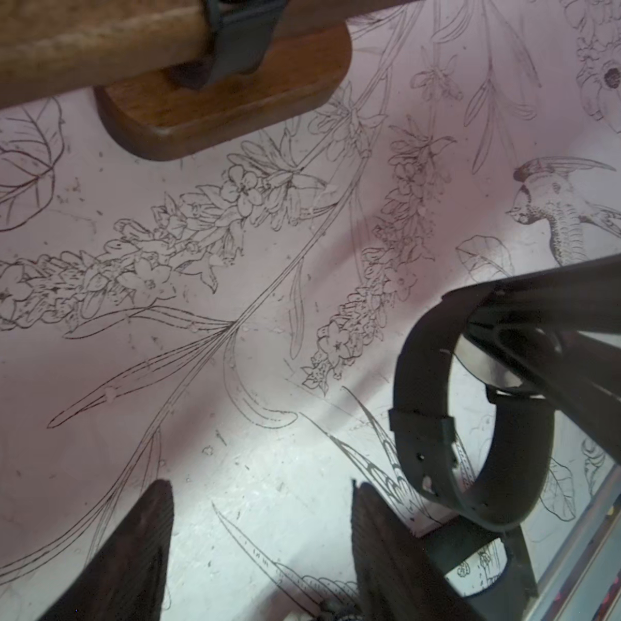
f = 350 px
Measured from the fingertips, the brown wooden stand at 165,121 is 135 millimeters away.
